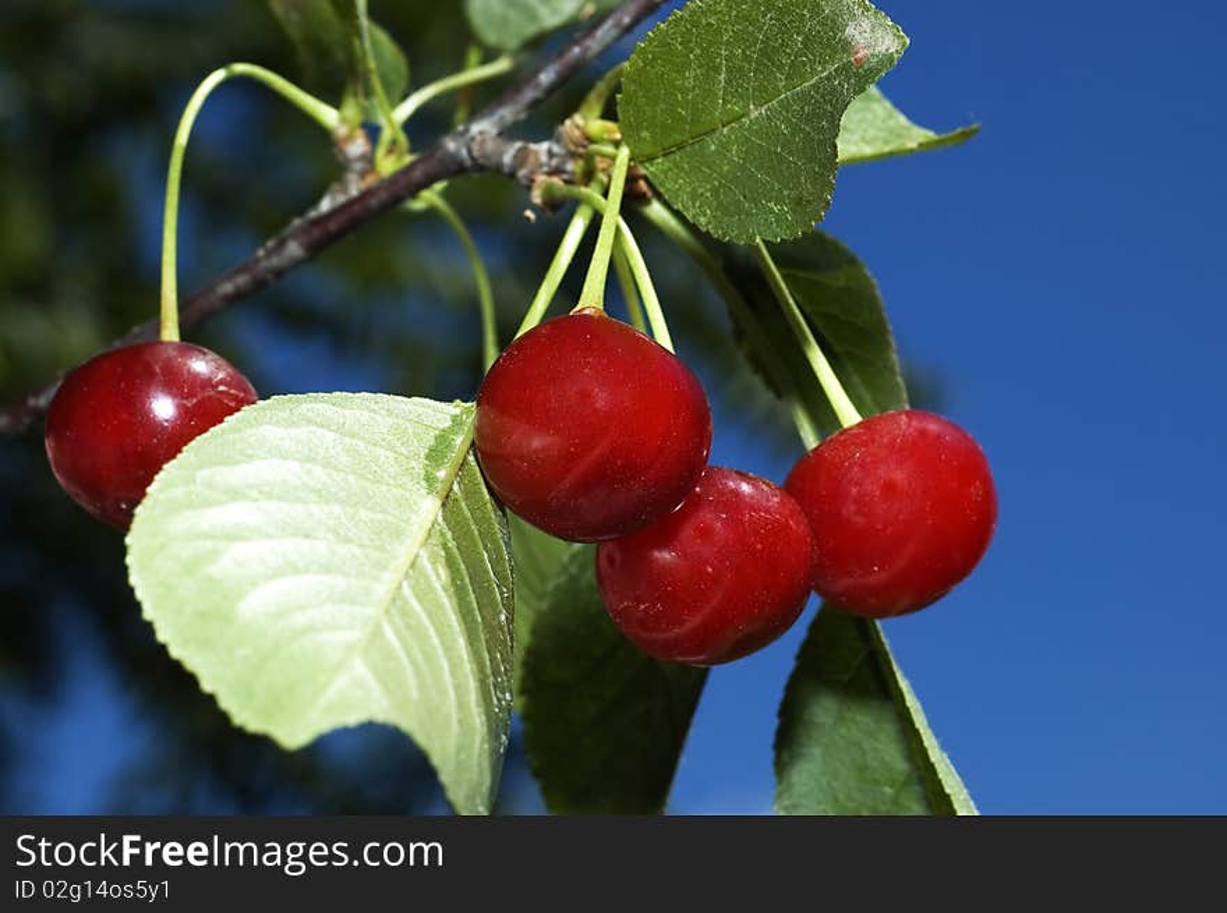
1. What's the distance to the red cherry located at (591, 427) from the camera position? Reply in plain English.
15.6 centimeters.
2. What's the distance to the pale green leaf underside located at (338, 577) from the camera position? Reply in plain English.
15.0 centimeters.
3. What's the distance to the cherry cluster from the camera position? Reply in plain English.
16.6 centimeters.
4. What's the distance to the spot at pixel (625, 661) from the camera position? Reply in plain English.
22.2 centimeters.
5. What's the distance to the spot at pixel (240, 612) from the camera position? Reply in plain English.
14.6 centimeters.
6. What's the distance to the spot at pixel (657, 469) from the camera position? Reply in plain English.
15.9 centimeters.
